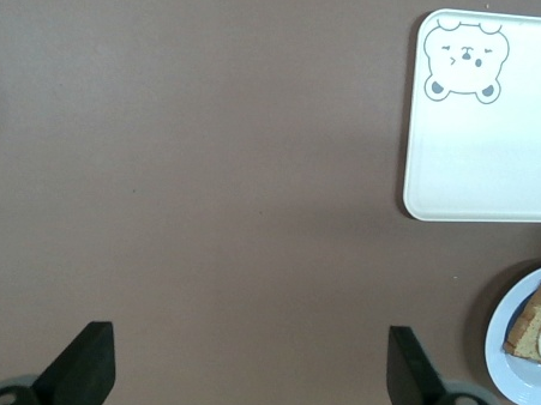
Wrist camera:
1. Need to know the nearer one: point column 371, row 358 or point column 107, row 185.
Out of point column 371, row 358 and point column 107, row 185, closest to the camera is point column 107, row 185.
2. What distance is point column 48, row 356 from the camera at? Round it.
From where the picture was taken, point column 48, row 356 is about 60 centimetres away.
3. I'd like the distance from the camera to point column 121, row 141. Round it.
In this image, the depth of point column 121, row 141 is roughly 55 centimetres.
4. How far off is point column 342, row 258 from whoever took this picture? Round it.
The photo places point column 342, row 258 at a depth of 61 centimetres.
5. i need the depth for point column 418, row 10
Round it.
Looking through the camera, point column 418, row 10 is about 55 centimetres away.
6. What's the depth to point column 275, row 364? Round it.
Along the camera's viewing axis, point column 275, row 364 is 63 centimetres out.
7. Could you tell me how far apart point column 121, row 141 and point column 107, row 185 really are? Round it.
The distance from point column 121, row 141 to point column 107, row 185 is 6 centimetres.
